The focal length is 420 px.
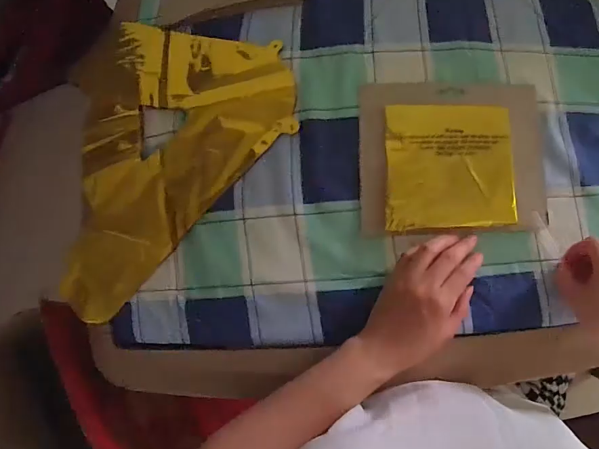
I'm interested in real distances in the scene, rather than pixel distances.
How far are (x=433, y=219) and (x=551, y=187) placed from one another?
13.4 cm

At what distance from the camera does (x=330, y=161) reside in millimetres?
422

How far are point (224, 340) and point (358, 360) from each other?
0.15 metres

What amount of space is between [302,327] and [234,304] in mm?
76

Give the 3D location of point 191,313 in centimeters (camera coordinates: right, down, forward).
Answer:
(-12.0, 9.1, 43.3)

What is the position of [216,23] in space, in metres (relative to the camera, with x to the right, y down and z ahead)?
(-0.120, -0.243, 0.471)

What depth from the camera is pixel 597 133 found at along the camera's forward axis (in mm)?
373

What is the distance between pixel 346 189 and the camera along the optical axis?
1.360 feet

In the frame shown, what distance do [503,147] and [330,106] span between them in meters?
0.18

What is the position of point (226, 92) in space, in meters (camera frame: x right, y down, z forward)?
(-0.088, -0.144, 0.450)

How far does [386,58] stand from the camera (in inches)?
16.86

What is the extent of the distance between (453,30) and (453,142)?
14.7 centimetres

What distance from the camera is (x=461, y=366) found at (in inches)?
14.79

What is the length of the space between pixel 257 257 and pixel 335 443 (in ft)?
0.69

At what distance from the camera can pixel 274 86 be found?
0.44m

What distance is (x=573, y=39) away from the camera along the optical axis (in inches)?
15.24

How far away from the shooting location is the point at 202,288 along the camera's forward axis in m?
0.43

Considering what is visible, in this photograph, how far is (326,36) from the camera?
440 mm
